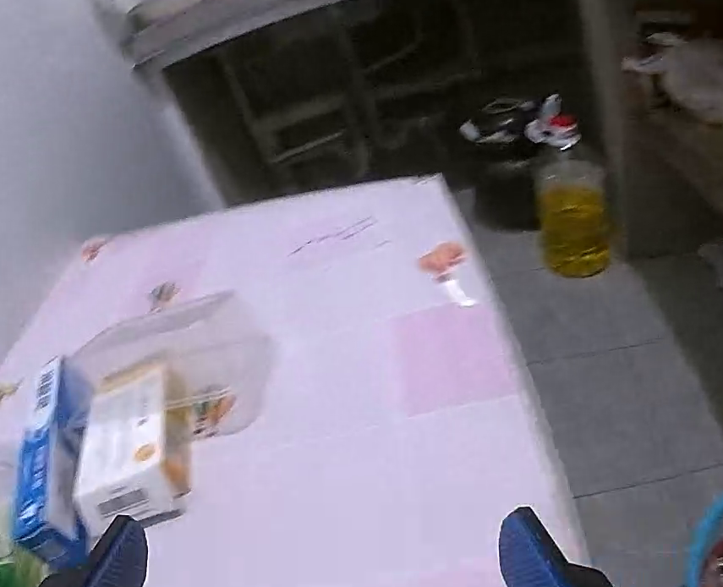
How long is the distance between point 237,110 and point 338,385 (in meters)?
1.461

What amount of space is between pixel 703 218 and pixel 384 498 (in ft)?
3.646

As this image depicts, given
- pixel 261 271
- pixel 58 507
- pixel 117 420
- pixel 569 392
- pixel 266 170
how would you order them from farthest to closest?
pixel 266 170 > pixel 569 392 > pixel 261 271 > pixel 117 420 > pixel 58 507

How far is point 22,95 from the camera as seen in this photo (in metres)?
0.717

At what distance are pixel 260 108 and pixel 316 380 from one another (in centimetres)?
147.2

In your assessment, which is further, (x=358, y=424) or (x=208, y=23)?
(x=208, y=23)

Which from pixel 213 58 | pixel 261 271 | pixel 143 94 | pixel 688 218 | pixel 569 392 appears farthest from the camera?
pixel 213 58

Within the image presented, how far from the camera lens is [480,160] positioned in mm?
1239

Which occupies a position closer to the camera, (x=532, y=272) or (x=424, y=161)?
(x=532, y=272)

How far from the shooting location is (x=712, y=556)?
0.438 m

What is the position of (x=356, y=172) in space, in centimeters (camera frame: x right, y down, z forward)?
(-1.3, -40.9, 172.2)

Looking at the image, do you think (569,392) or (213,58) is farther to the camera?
(213,58)

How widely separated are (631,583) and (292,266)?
23.67 inches

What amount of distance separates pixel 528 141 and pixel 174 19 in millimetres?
858

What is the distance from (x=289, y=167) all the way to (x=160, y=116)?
60.4 centimetres

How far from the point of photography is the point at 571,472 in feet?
2.415

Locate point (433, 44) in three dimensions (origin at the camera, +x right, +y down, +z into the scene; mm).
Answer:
(209, -707, 1341)

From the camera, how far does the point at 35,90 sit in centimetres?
75.1

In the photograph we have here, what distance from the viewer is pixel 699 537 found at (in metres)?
0.399

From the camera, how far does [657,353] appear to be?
2.848 feet

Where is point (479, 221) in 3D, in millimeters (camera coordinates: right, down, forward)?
(327, -206, 1416)

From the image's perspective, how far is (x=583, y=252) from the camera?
1.088 m

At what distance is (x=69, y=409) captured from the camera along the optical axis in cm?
36.1
